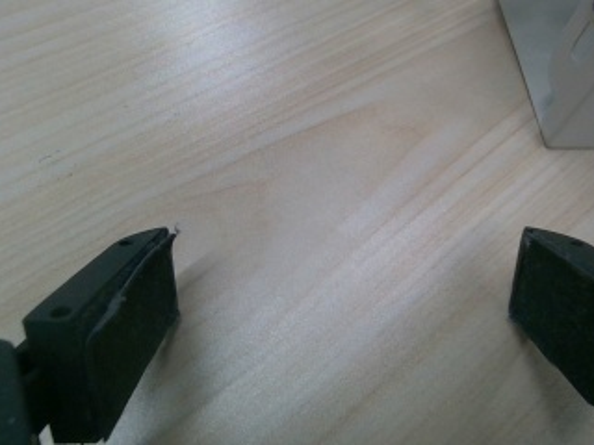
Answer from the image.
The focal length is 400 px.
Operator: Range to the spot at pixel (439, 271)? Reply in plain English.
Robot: I'd estimate 11.9 centimetres.
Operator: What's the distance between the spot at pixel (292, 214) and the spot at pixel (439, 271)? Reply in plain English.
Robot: Close to 4.8 centimetres.
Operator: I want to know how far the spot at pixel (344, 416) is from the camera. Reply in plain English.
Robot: Its depth is about 10.1 centimetres.
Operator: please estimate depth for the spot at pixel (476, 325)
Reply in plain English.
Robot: It's about 11.1 centimetres away.
